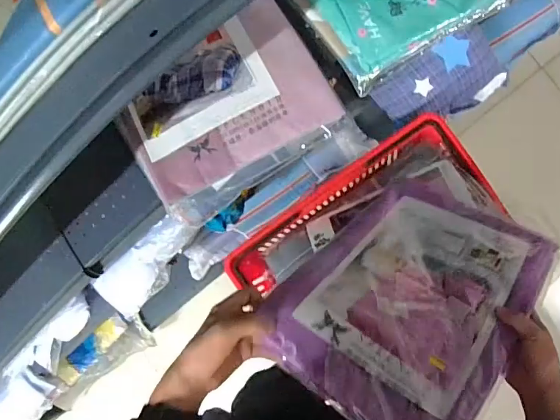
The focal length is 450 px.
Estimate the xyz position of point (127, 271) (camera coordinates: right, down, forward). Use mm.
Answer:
(-349, 137, 988)

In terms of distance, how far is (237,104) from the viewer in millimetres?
630

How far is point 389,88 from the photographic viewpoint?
0.891 m

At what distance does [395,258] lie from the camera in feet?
1.878

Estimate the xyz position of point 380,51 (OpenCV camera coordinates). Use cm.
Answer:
(13.7, -22.1, 59.1)

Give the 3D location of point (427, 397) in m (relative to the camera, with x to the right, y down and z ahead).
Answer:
(0.160, 0.200, 0.439)

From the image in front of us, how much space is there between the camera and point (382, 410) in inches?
17.11

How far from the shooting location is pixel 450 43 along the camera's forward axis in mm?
820

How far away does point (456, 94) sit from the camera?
86.8cm

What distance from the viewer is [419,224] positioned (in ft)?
2.003

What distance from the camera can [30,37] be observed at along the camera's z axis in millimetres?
312

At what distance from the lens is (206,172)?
24.97 inches
